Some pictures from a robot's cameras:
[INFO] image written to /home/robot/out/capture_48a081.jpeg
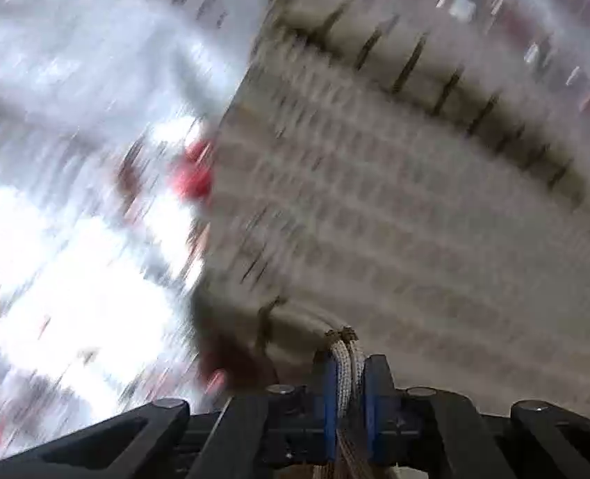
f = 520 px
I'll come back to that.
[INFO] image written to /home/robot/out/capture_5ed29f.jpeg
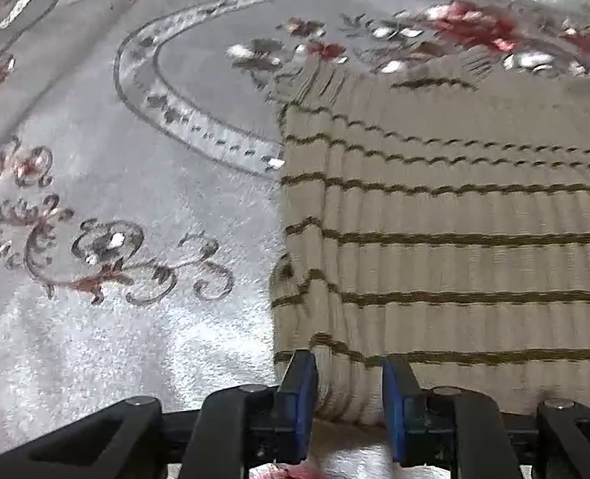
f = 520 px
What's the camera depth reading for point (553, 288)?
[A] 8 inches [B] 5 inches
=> [A]
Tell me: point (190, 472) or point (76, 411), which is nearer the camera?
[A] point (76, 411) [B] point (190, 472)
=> [B]
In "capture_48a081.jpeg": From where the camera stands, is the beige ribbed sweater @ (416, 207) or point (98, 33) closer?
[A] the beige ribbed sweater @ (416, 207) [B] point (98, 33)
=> [B]
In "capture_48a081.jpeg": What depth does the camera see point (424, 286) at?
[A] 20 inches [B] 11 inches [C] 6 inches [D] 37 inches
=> [B]
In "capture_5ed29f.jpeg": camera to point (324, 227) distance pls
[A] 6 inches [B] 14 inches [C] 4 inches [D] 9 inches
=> [D]
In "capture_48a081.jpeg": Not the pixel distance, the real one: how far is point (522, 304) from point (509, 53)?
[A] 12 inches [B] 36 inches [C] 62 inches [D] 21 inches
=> [A]
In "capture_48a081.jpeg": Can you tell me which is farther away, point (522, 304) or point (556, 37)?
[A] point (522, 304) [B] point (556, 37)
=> [B]
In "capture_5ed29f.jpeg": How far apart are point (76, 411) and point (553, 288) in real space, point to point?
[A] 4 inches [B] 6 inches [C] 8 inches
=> [C]
